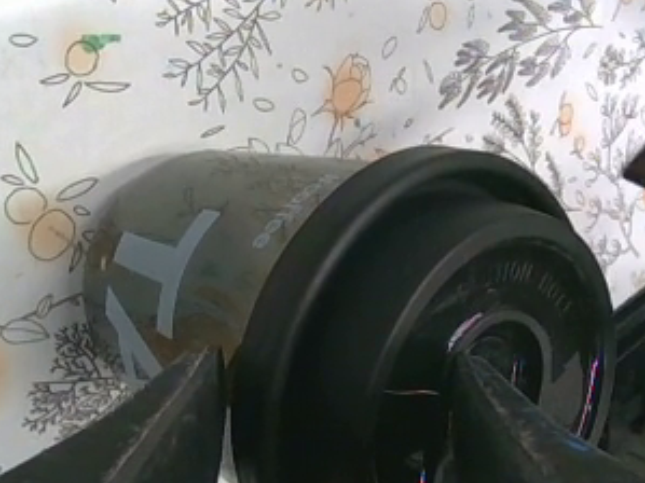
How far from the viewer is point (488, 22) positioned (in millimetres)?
307

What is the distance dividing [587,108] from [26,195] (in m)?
0.26

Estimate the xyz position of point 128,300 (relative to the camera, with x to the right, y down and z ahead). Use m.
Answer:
(-0.042, 0.013, 0.186)

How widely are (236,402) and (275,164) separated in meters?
0.06

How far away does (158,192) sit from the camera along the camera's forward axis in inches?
7.74

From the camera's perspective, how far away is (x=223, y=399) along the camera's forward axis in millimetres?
143

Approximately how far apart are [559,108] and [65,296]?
0.750 ft

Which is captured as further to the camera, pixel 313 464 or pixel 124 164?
pixel 124 164

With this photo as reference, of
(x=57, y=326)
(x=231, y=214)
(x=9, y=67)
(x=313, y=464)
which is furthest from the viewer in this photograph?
(x=57, y=326)

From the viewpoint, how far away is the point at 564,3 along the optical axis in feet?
1.12

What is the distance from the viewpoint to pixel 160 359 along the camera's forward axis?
0.570ft

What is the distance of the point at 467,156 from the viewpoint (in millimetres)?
153

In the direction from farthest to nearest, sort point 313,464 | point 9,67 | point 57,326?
1. point 57,326
2. point 9,67
3. point 313,464

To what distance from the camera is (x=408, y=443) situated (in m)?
0.14

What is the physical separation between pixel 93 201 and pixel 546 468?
148 mm

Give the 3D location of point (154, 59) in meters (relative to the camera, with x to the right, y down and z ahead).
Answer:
(-0.042, -0.045, 0.214)

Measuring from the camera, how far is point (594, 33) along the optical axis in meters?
0.36

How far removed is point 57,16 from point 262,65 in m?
0.06

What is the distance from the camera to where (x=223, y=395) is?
0.468ft

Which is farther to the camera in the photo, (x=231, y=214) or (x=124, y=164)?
(x=124, y=164)

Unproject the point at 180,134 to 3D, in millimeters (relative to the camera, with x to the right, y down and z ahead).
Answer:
(-37, -28, 224)

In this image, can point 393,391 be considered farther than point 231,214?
No

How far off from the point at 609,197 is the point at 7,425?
30.1 centimetres
